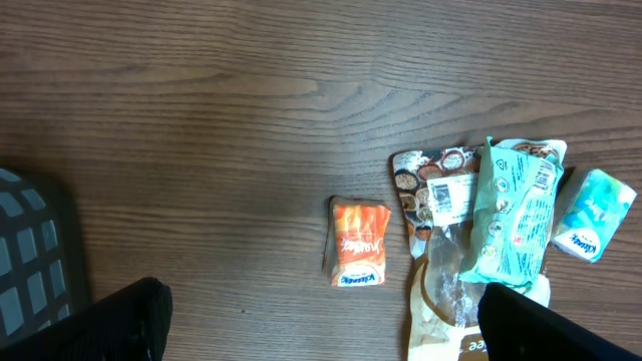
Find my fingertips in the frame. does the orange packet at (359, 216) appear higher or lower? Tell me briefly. The orange packet at (359, 216) is higher in the frame.
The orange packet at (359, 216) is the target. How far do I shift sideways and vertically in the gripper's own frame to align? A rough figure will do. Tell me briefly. You'd move 3 cm to the right and 7 cm down.
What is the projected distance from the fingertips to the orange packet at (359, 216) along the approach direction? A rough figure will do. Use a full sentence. Measured along the approach axis, the fingertips are short of the orange packet at (359, 216) by 16 cm.
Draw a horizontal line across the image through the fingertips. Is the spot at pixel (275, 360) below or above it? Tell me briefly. In the image, the spot at pixel (275, 360) is below the fingertips.
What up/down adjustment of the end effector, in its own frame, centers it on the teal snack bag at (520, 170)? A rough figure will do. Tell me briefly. Move 4 cm down.
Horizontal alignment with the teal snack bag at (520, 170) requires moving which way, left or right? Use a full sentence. Measured against the claw, the teal snack bag at (520, 170) lies right.
